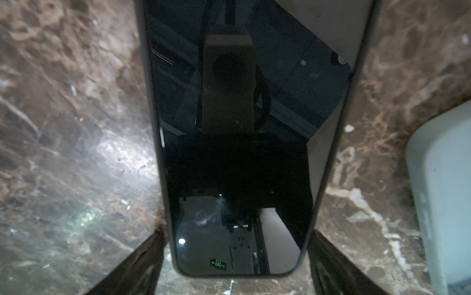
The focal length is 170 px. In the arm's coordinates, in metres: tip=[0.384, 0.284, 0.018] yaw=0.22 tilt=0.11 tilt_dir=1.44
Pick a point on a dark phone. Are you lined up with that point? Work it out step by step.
Dark phone: pixel (229, 153)
Where the gripper would land: (233, 238)
Offset right in the picture ≈ -0.002 m
Offset up in the picture ≈ 0.051 m
Picture right, in the arm's axes = (cos(yaw), sin(yaw)) = (cos(0.22), sin(0.22)) = (0.976, 0.218)
Picture up, in the arm's axes = (-sin(yaw), cos(yaw)) = (-0.218, 0.976)
Move = offset right · picture right + offset up · picture up = -0.002 · (0.976, 0.218) + 0.051 · (-0.218, 0.976) = (-0.013, 0.049) m
Goal = tip + move = (0.384, 0.284) + (-0.013, 0.049) = (0.371, 0.333) m
Length of the move = √((-0.013)² + 0.049²) = 0.051 m
Lined up (within 0.02 m)? 0.051 ≥ 0.02, so no
